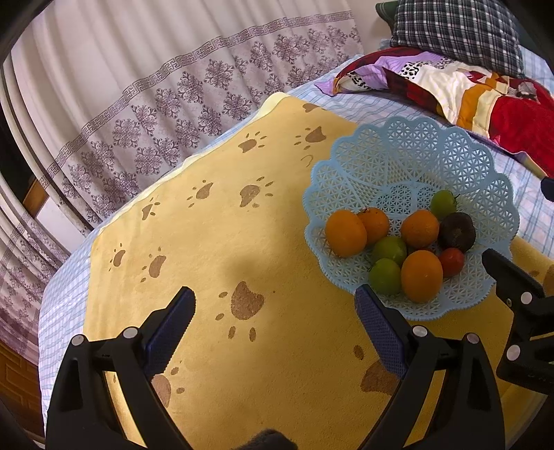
**Straight-line distance, the yellow paw-print blanket near column 215, row 242 to pixel column 407, row 259, in cm? No need to be exact.**
About 24 cm apart.

**Need depth of the yellow paw-print blanket near column 215, row 242 from the camera. [cm] No need to be exact.**
29 cm from the camera.

**Okay, pixel column 407, row 259 versus pixel column 271, row 245: which one's closer to the camera?**
Pixel column 407, row 259 is nearer the lens.

**Along the viewing direction, how far away is pixel column 206, row 351, in cm? No need to be exact.**
It's 19 cm away.

**Could you estimate how far pixel column 261, row 389 is from the camera, in cm? No need to be exact.**
About 15 cm.

**From the camera, how far is pixel column 347, row 87, in cm? No need to be exact.**
42 cm from the camera.

**How far apart, point to point, are pixel column 206, row 351 and pixel column 271, row 245, in cm? No need to be exact.**
Roughly 14 cm.

